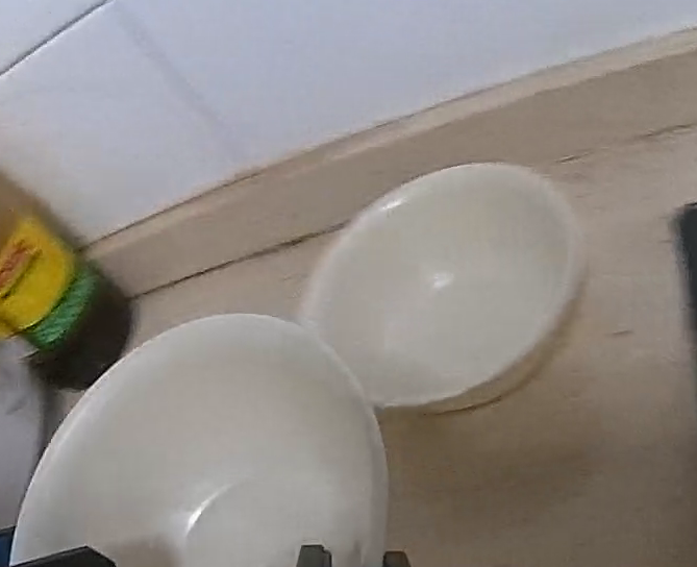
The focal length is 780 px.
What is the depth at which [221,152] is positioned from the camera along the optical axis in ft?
1.35

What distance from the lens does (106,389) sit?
0.20m

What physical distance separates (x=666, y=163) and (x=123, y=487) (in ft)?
0.87

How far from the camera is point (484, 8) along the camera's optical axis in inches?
12.91

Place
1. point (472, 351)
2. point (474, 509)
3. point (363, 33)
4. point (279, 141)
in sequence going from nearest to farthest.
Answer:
point (474, 509) < point (472, 351) < point (363, 33) < point (279, 141)

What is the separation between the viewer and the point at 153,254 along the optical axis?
1.487ft

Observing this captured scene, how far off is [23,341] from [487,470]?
10.80 inches

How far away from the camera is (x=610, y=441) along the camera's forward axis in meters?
0.26

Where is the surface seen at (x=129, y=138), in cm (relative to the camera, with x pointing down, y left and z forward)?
(-8.1, 11.8, 40.8)

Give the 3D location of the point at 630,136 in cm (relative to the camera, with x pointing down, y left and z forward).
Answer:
(-7.2, -13.2, 34.5)

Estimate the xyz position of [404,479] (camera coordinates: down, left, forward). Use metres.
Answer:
(0.076, -0.022, 0.294)

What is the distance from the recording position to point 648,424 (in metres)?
0.26

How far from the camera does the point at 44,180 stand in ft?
1.44

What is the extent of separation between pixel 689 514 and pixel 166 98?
0.31 metres

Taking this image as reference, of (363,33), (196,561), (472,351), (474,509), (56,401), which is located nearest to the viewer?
(196,561)

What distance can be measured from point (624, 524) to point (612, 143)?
0.19 meters

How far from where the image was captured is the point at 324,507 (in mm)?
183

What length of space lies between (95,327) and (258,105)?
0.16m

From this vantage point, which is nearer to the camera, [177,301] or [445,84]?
[445,84]

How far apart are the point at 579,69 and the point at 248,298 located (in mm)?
210

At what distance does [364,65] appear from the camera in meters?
0.36

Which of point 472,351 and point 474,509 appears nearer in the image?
point 474,509
